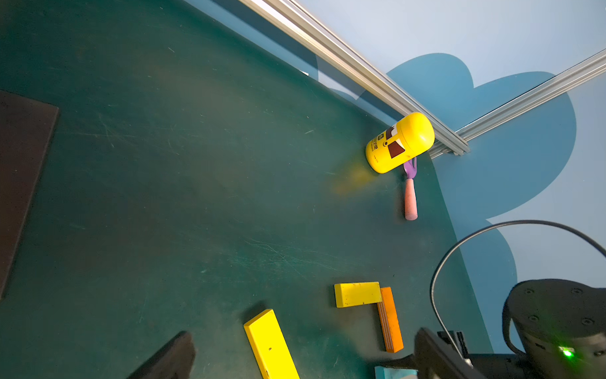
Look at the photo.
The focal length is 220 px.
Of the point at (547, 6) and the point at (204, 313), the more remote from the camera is the point at (547, 6).
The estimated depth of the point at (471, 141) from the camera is 64.8 centimeters.
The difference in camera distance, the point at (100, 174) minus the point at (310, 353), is -5.7 centimeters.
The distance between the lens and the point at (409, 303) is 38.7 centimeters.
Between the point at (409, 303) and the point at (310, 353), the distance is 23.3 centimeters.
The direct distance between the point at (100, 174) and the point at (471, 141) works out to 81.3 centimeters.
